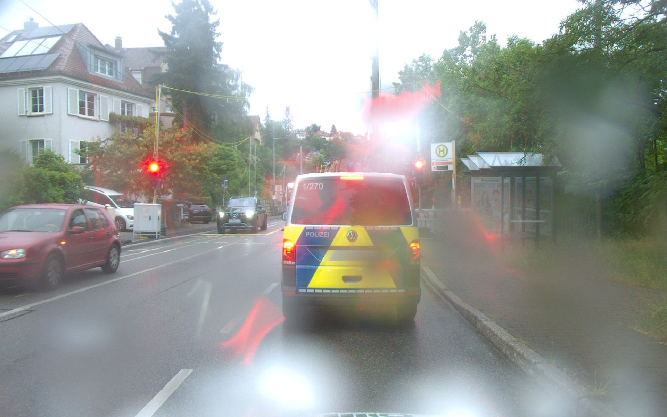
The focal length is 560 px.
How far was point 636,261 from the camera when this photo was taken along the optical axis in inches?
440

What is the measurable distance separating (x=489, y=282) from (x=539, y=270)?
2062 millimetres

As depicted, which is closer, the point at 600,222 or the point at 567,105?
the point at 567,105

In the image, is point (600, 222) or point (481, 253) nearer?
point (481, 253)

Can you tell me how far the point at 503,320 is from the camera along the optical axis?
23.0ft

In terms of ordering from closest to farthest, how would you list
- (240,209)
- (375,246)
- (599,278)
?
(375,246) → (599,278) → (240,209)

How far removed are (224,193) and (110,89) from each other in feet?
32.7

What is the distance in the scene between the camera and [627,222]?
742 inches

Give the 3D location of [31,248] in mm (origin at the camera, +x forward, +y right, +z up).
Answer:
(9449, -5186, -693)

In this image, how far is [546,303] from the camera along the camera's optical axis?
8266 millimetres

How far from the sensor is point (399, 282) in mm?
6983

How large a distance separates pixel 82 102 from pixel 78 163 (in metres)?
5.53

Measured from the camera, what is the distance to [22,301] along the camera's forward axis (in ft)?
28.5

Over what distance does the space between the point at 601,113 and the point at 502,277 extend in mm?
4979

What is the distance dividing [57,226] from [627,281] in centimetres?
1126

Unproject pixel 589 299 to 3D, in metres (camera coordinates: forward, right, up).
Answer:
(8.68, 3.88, -1.39)

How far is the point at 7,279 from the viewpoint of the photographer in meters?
9.33

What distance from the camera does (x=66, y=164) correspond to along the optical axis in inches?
1334

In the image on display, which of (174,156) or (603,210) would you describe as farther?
(174,156)

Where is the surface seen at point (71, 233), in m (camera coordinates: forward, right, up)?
(10.34, -4.93, -0.50)

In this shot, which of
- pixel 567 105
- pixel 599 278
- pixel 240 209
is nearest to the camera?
pixel 599 278

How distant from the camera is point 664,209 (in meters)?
15.9

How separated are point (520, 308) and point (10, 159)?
3178 centimetres
